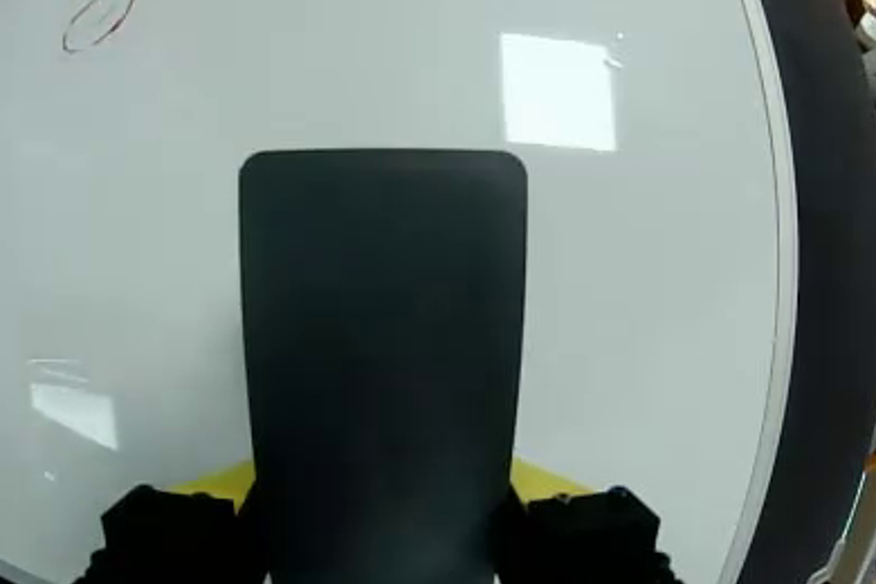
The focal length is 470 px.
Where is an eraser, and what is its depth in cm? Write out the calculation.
Pixel: (382, 398)
Endpoints: (250, 402), (517, 402)
Size in the image = 517 - 250 = 267 px
Actual size ~ 4.7 cm
Distance = focal length * actual size / size in the image = 470 * 4.7 / 267 = 8.3 cm
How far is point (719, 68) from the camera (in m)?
0.167
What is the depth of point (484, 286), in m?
0.077
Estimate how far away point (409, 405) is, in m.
0.080
